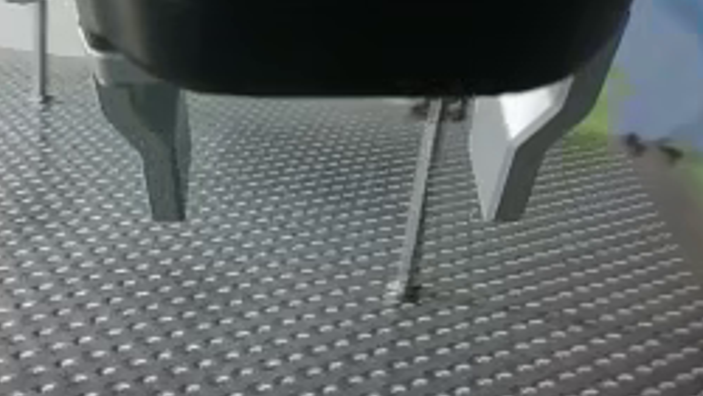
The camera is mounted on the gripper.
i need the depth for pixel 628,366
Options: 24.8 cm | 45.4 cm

45.4 cm

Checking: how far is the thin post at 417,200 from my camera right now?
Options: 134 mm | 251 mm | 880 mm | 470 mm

470 mm

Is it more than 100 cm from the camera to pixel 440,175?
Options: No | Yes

No

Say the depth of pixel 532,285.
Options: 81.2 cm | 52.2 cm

52.2 cm

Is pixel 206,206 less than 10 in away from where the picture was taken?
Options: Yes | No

No

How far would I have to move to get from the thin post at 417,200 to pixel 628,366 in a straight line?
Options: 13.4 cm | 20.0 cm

13.4 cm

